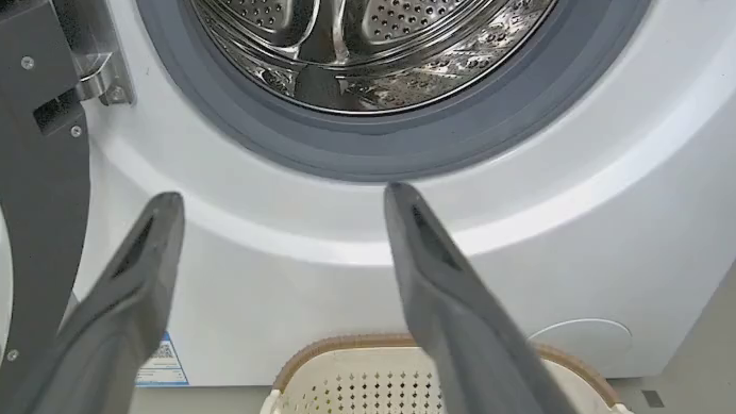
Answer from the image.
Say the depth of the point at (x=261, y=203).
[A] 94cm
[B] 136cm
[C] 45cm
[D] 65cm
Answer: C
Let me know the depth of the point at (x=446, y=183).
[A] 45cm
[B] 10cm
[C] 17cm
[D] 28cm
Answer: A
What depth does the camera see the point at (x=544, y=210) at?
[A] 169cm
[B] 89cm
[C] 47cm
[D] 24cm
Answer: C
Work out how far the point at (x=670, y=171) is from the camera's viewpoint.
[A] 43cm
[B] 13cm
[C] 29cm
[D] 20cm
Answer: A
